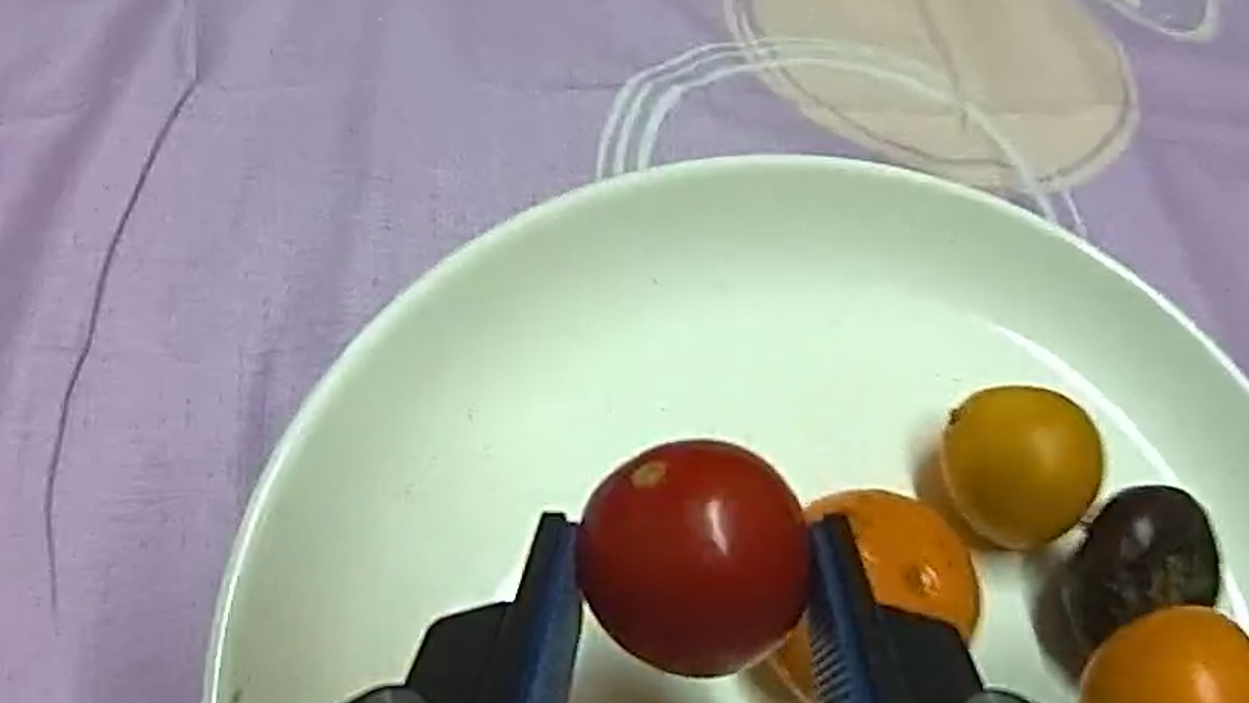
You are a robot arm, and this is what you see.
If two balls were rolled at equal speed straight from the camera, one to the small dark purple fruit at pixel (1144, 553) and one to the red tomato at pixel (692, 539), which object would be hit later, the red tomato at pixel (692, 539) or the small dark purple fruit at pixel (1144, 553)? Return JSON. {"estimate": "the small dark purple fruit"}
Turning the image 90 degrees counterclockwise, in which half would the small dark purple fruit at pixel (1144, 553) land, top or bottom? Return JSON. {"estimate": "top"}
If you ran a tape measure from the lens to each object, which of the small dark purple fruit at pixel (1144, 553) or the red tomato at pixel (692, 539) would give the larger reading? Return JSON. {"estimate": "the small dark purple fruit"}
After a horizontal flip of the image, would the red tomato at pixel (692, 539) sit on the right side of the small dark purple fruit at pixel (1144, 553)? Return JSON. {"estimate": "yes"}
